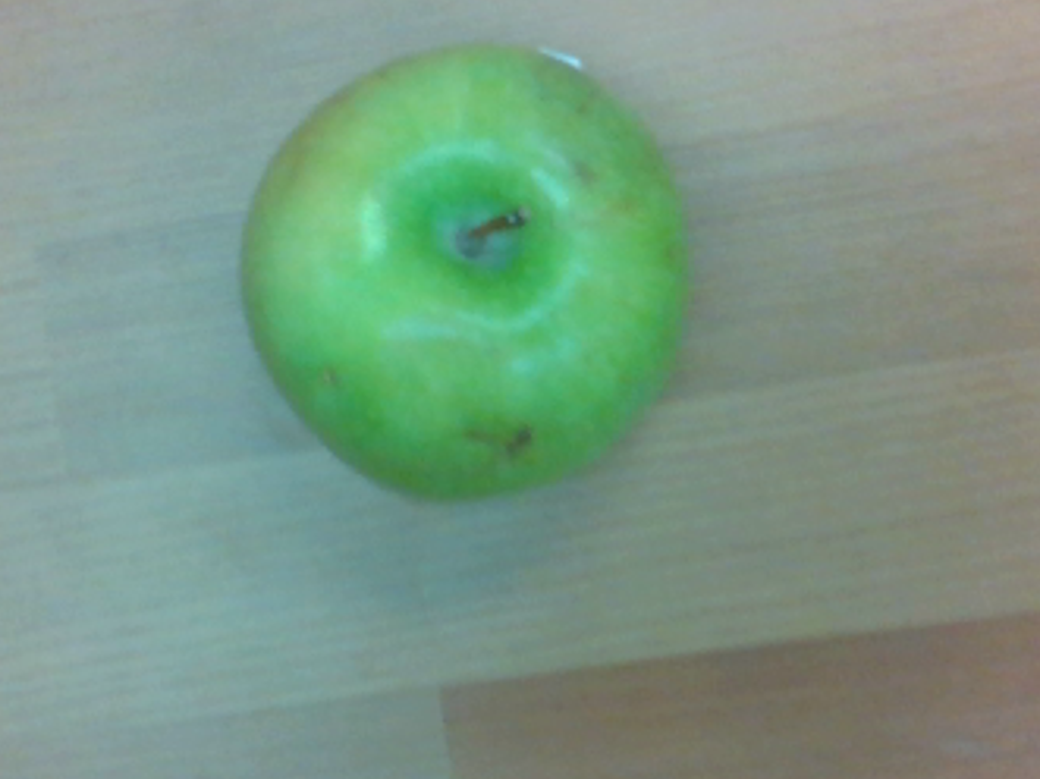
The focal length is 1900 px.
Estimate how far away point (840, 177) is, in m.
0.313
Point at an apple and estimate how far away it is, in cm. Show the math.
Pixel: (466, 271)
Endpoints: (433, 52), (496, 494)
Size in the image = √((496 - 433)² + (494 - 52)²) = 446 px
Real size ≈ 6.5 cm
Depth = focal length · real size / size in the image = 1900 · 6.5 / 446 = 27.7 cm
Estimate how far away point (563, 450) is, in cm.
27.5
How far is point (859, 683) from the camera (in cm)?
31.2
